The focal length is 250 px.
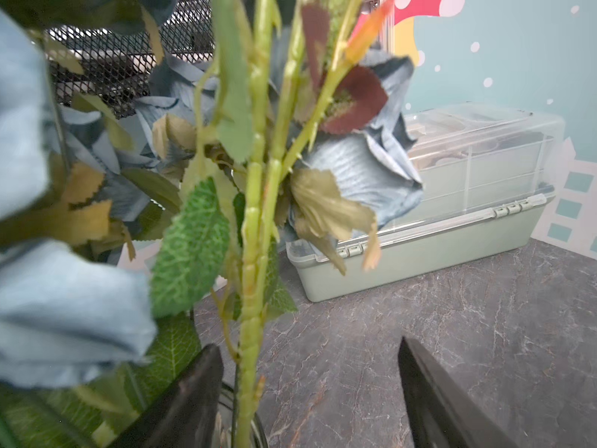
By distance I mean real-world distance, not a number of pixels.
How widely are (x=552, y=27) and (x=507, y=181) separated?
0.228 metres

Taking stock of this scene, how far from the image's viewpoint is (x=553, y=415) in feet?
0.841

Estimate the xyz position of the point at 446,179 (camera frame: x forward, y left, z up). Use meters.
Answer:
(0.342, -0.209, 0.060)

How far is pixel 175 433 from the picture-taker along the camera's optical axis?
0.067 meters

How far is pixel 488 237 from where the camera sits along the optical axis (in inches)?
15.47

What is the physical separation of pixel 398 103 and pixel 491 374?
0.360 meters

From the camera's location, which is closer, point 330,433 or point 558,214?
point 330,433

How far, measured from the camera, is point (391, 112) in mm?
81

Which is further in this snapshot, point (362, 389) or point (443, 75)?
point (443, 75)

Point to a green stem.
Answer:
(252, 311)

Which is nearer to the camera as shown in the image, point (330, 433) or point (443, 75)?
point (330, 433)

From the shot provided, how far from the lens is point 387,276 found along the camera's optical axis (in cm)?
40.9

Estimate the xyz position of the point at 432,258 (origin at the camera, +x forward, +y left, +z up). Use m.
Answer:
(0.399, -0.219, -0.051)

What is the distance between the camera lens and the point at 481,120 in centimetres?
36.8

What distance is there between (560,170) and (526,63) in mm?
181

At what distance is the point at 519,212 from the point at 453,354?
230 mm

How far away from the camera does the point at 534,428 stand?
0.252 metres

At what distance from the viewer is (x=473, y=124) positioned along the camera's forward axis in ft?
1.180
